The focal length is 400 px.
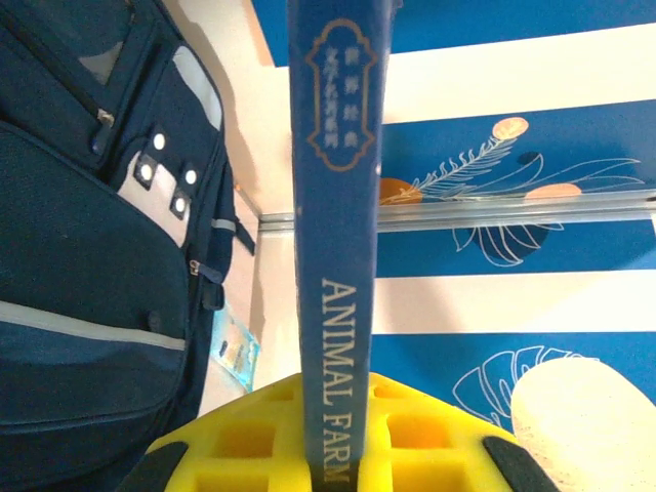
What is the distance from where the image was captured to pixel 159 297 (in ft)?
1.09

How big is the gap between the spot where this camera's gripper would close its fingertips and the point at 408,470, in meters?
0.04

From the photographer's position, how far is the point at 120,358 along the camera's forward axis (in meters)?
0.27

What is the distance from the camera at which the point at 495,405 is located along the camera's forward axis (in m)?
0.68

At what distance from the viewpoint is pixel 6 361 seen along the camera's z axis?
0.20 metres

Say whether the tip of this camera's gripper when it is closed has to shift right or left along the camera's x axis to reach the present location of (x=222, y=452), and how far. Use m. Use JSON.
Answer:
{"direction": "left", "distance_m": 0.020}

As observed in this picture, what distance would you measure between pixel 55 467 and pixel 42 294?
0.10 metres

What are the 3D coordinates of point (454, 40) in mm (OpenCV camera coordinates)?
(141, -229, 447)

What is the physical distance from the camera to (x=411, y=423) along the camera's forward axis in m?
0.07

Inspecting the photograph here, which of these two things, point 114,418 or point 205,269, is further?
point 205,269

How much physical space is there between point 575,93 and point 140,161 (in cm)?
52.7

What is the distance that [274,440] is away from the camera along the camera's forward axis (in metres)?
0.07

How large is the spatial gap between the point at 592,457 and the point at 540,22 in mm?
637

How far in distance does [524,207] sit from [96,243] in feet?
2.42

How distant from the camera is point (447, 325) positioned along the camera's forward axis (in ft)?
2.45

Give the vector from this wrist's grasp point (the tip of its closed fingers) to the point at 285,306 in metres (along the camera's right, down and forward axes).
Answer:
(-0.088, 0.088, 0.715)

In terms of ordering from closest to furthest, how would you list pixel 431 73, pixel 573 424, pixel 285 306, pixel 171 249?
pixel 171 249 → pixel 431 73 → pixel 573 424 → pixel 285 306

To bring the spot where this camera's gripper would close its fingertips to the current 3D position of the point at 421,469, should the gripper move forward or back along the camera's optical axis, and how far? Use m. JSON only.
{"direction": "back", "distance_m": 0.035}

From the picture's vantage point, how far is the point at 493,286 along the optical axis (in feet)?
2.48

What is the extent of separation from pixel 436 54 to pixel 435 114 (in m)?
0.10

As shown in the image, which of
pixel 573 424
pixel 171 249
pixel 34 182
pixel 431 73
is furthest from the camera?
pixel 573 424

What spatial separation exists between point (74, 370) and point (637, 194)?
2.929ft

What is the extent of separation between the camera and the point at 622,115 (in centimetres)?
55.3

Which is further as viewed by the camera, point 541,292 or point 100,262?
point 541,292

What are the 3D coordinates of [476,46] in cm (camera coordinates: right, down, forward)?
(16.8, -22.6, 45.4)

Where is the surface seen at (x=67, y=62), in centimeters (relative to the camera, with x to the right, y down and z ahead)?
(-16.2, -11.4, 24.8)
